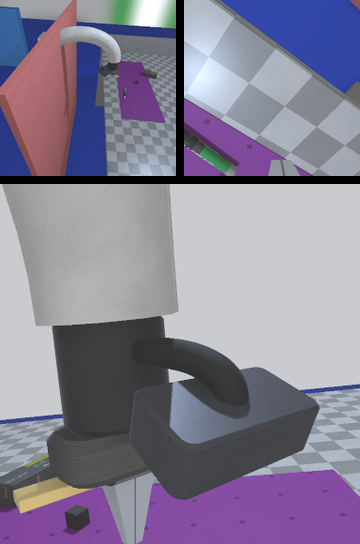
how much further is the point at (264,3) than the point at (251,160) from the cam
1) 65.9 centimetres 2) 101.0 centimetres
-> 1)
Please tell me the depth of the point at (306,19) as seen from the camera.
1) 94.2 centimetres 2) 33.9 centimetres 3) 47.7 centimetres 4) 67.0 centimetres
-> 1)
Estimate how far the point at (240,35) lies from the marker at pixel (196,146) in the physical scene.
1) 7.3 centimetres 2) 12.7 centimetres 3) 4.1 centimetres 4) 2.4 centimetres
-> 2)
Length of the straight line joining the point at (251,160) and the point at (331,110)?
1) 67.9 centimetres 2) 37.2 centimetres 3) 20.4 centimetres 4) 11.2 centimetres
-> 4)
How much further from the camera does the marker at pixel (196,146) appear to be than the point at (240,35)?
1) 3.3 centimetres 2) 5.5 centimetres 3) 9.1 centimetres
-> 1)
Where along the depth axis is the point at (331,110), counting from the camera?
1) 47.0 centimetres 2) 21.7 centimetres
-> 2)
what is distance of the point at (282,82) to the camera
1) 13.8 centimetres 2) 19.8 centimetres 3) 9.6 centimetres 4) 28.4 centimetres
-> 2)
